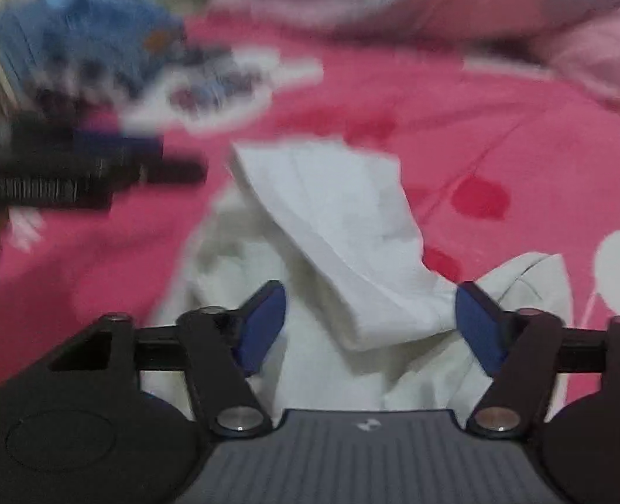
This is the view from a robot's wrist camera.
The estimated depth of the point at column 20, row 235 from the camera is 13.0 inches.
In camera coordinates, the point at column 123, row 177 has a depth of 7.0 inches.
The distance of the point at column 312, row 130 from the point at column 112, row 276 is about 9.1 inches.
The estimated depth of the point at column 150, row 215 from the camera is 13.3 inches.
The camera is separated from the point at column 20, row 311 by 10.8 inches.
